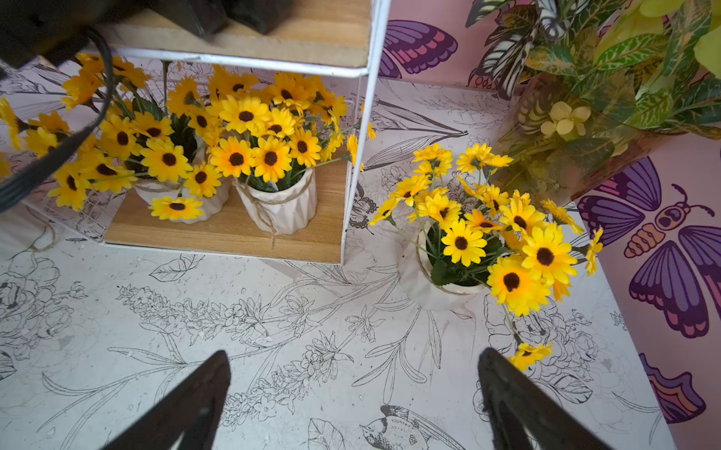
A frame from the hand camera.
Of the white sunflower pot near (286, 208) and the foliage pot near (559, 166), the object farther from the gripper's fingertips is the foliage pot.
To line up with the twine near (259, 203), the gripper should sidestep left.
